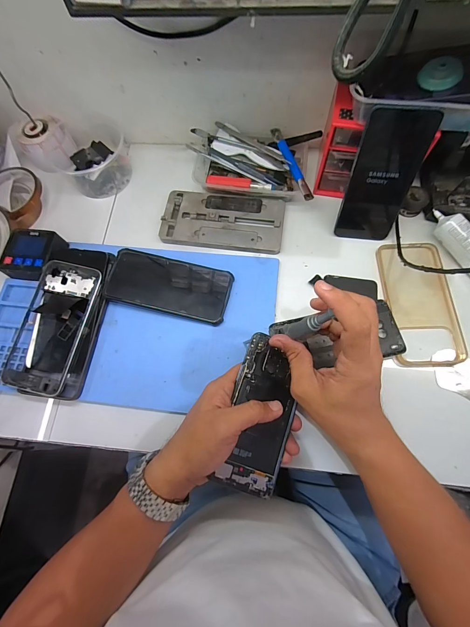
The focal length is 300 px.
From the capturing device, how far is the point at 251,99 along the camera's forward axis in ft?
1.405

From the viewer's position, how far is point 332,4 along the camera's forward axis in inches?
9.32

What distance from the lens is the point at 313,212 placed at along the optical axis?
1.491 feet

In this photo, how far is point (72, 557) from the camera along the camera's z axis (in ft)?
0.948

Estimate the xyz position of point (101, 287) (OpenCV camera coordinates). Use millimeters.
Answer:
(-177, -35, 397)

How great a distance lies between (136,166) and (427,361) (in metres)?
0.528

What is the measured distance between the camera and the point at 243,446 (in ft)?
1.011

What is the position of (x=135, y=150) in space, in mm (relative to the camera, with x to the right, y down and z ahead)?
(-173, -283, 518)

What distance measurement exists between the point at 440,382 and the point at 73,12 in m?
0.532

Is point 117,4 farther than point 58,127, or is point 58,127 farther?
point 58,127

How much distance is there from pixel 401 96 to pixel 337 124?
0.235 ft

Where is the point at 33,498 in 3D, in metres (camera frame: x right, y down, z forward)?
(-0.735, 0.676, 1.087)

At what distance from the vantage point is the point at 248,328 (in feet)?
1.288

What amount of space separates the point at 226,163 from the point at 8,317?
0.383 metres

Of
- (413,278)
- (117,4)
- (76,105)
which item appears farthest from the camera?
(76,105)

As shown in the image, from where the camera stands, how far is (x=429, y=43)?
34.7cm

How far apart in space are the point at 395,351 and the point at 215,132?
1.361 ft

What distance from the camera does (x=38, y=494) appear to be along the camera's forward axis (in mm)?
1098

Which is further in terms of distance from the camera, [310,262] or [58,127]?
[58,127]

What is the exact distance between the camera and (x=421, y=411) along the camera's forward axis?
36.1cm

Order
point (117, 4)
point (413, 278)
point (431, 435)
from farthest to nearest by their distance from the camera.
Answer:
1. point (413, 278)
2. point (431, 435)
3. point (117, 4)

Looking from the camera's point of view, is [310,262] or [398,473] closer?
[398,473]

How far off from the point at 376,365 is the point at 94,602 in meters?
0.343
